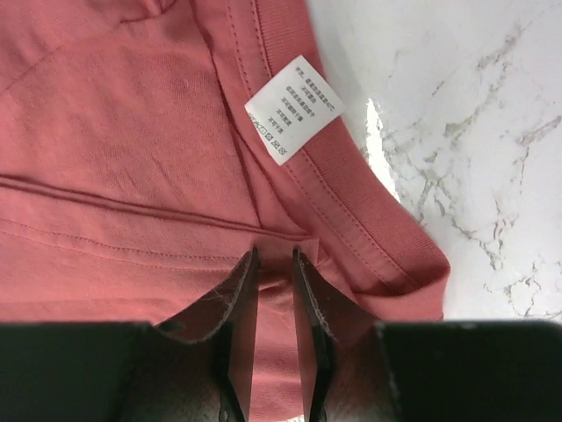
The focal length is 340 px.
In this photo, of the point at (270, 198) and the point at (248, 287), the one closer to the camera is the point at (248, 287).
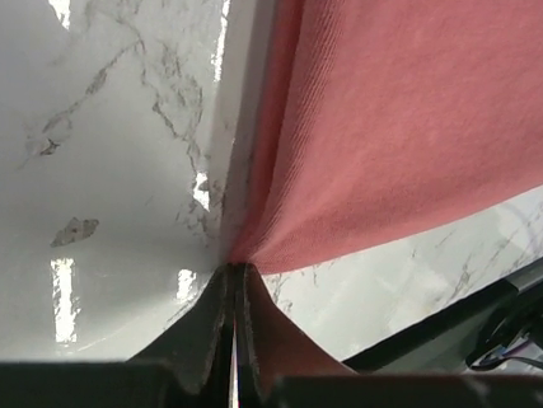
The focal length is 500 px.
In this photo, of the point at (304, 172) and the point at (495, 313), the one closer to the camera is the point at (304, 172).
